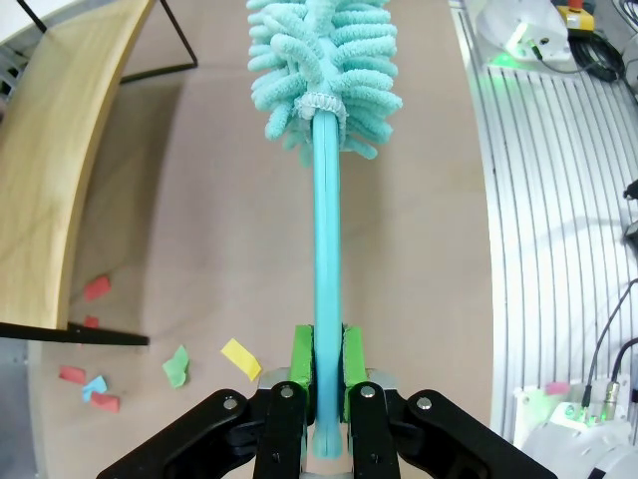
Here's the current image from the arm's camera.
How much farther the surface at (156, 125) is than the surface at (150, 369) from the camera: 3in.
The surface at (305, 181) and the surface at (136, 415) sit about 14in from each other.
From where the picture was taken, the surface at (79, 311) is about 16in away.
